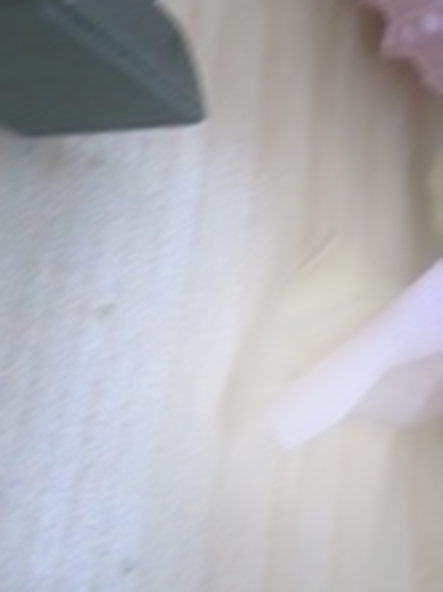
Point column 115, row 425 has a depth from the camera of 107 mm.
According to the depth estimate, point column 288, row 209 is 123 mm from the camera.
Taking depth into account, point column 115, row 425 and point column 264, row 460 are 24 mm apart.
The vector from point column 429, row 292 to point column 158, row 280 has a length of 35 mm.
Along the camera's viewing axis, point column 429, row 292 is 110 mm out.
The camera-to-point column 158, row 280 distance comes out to 112 mm.
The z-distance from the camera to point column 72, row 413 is 104 mm.
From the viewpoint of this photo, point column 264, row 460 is 119 mm away.
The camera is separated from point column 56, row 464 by 103 mm.
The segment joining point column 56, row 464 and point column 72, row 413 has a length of 7 mm.
